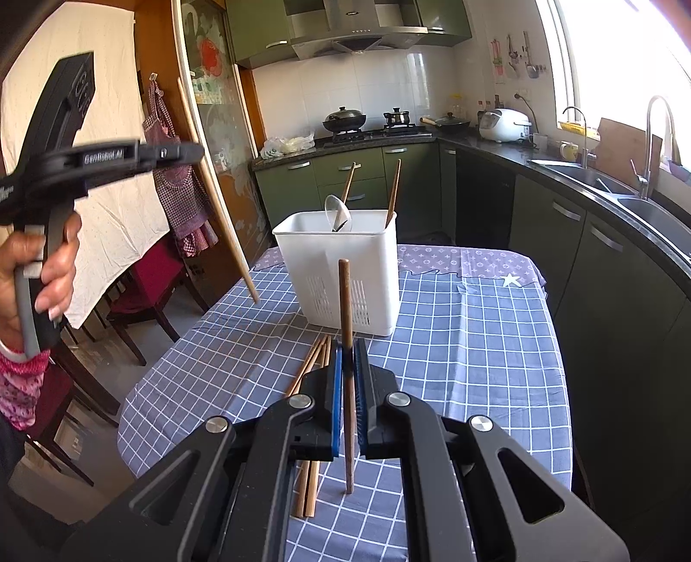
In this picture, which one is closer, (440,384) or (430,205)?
(440,384)

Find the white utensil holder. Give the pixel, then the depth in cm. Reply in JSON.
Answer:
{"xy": [315, 261], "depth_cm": 31.4}

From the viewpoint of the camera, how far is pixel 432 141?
1537mm

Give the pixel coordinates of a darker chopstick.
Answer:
[346, 311]

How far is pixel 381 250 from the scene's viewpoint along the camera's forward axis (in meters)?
0.273

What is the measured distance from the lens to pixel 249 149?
1664 mm

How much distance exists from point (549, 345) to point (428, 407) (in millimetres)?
327

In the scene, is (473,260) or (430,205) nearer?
(473,260)

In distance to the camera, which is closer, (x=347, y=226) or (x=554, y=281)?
(x=347, y=226)

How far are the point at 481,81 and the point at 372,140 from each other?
3.466 ft

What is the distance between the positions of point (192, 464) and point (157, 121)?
4.895 feet

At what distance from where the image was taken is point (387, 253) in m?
0.280

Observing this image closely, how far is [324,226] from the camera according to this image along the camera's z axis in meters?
0.345

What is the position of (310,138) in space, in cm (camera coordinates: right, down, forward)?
(-24.5, -108.7, 175.1)

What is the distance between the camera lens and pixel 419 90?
1.744 metres

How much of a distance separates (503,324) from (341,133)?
1.876 m

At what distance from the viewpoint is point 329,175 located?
1687 mm

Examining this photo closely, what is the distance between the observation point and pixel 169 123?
92.7 centimetres

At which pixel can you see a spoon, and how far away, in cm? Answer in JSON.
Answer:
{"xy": [338, 212], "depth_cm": 31.3}

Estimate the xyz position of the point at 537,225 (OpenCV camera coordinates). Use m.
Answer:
(0.706, -0.218, 0.762)

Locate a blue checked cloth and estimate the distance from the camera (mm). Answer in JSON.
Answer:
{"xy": [475, 346], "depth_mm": 312}
